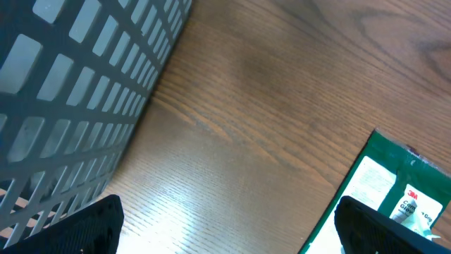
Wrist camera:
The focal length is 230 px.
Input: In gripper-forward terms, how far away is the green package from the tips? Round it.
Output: 19 cm or so.
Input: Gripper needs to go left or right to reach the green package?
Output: My answer: right.
